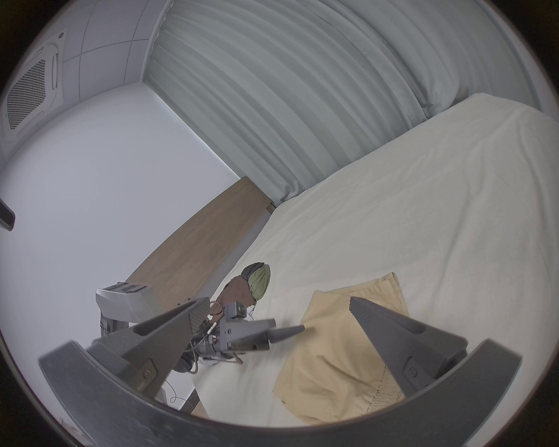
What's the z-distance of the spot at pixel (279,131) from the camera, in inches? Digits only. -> 44.0
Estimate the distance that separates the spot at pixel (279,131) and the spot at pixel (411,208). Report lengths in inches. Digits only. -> 44.0
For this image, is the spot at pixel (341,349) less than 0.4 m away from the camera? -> yes
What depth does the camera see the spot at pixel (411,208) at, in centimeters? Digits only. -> 32.8
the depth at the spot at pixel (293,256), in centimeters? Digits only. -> 61.5
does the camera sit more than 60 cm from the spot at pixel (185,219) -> yes
